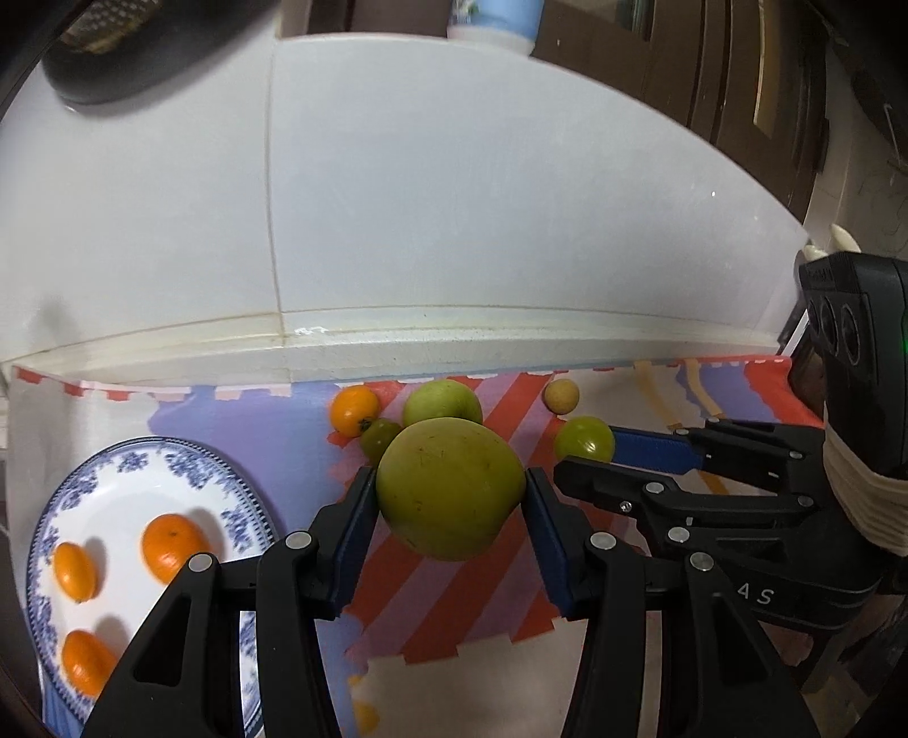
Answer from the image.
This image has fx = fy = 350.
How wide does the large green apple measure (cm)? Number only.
4

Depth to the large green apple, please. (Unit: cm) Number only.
10

